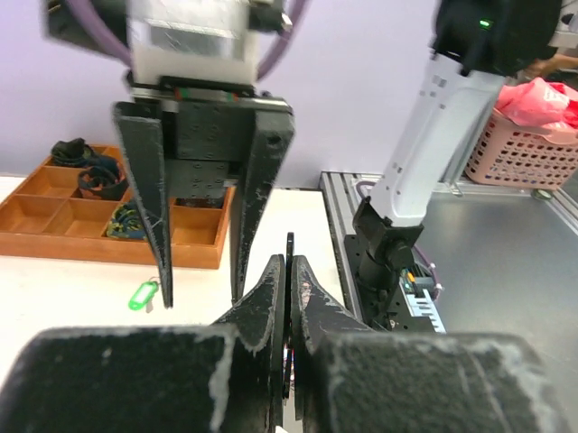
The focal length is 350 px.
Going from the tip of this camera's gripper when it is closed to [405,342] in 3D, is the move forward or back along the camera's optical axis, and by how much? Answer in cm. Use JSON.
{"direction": "back", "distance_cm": 11.6}

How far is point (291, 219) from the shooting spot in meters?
0.664

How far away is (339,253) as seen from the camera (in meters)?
0.607

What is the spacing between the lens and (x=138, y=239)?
514mm

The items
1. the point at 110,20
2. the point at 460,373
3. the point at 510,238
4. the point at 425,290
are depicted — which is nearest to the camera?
the point at 460,373

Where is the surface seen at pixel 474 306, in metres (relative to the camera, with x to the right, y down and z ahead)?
(0.282, 0.142, 0.549)

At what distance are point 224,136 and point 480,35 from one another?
253mm

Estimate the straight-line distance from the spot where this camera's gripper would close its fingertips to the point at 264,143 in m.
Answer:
0.070

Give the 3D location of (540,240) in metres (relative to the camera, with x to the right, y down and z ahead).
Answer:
(0.490, 0.049, 0.694)

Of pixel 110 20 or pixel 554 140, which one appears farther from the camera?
pixel 554 140

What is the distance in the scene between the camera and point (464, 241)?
0.667 metres

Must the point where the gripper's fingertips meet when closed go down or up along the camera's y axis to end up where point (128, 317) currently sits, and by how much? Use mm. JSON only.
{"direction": "down", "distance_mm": 117}

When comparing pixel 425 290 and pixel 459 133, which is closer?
pixel 459 133

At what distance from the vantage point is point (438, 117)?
357 mm

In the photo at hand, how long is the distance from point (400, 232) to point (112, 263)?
16.78 inches

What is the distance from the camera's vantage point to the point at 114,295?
494 millimetres

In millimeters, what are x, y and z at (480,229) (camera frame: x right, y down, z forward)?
(374, 27, 703)

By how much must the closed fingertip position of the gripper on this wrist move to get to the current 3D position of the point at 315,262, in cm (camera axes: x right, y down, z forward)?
(3.7, 5.8, 43.9)

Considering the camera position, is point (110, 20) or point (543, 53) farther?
point (543, 53)

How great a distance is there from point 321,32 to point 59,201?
0.527m

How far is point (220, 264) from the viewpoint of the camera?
1.834ft

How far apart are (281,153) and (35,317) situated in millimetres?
454

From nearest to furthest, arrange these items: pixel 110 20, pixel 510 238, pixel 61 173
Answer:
pixel 110 20, pixel 61 173, pixel 510 238

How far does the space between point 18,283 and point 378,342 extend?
0.613 metres

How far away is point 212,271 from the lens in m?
0.548

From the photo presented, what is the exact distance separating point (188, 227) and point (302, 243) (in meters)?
0.199

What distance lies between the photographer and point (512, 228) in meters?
0.714
